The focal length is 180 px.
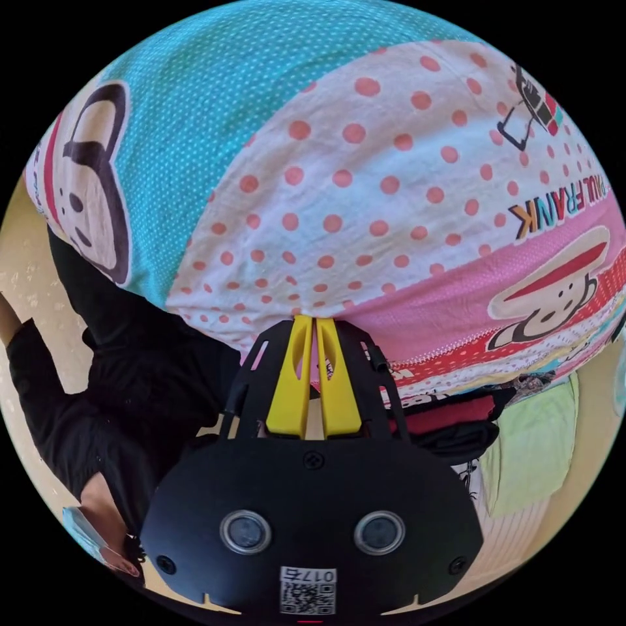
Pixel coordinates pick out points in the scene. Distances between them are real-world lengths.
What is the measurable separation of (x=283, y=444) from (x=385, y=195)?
10.6 centimetres

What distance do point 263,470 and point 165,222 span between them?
0.429 ft

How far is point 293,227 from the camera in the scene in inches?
3.42

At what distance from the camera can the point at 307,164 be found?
0.062 meters

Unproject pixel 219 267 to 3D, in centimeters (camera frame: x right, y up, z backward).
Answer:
(-6.3, 3.6, -11.1)

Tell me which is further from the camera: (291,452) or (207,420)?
(207,420)

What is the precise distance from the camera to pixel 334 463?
0.043 meters

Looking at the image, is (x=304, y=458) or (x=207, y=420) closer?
(x=304, y=458)

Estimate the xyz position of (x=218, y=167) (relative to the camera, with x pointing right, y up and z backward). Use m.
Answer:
(-0.044, 0.071, -0.060)

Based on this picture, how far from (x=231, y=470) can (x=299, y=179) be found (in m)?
0.113

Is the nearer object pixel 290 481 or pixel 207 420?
pixel 290 481

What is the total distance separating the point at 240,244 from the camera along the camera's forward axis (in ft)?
0.320

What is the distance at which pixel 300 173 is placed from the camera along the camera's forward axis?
0.065 m

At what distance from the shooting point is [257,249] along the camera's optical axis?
0.099 metres

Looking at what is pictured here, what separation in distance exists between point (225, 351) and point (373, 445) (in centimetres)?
49.1

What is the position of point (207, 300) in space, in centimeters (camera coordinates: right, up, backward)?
(-8.8, 1.6, -13.7)

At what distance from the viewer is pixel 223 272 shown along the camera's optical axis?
11.4cm

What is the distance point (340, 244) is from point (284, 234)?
0.100 ft

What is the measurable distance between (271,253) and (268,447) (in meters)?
0.096

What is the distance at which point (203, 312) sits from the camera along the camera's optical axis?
153 mm

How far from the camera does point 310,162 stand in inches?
2.41
